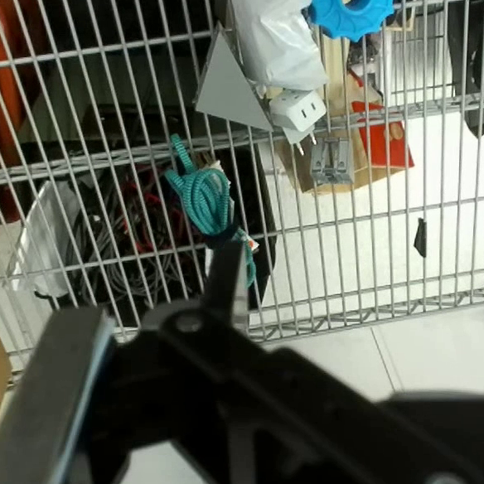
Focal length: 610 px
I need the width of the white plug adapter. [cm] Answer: 4.9 cm.
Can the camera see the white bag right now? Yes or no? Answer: Yes.
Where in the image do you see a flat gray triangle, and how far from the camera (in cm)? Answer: (229, 90), 53.9 cm
